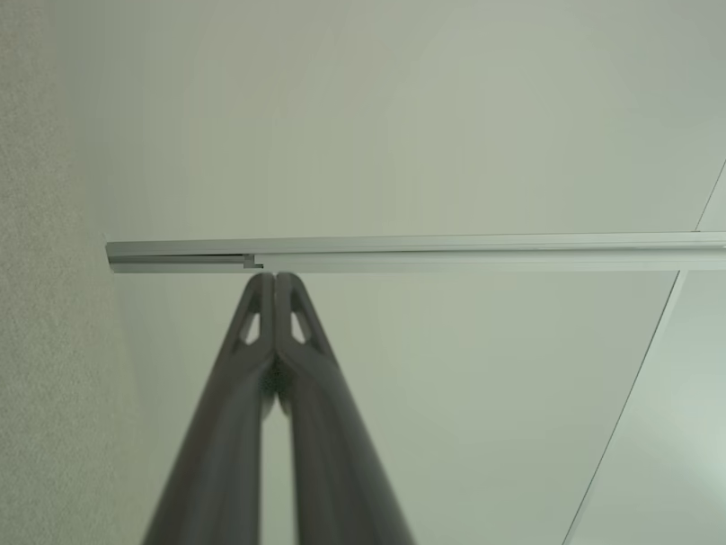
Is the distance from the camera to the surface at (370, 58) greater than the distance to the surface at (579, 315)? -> no
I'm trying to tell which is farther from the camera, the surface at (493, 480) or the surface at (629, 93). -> the surface at (493, 480)
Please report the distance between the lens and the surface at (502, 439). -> 88.0cm
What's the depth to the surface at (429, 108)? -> 59.4cm
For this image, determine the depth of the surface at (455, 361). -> 79.2cm
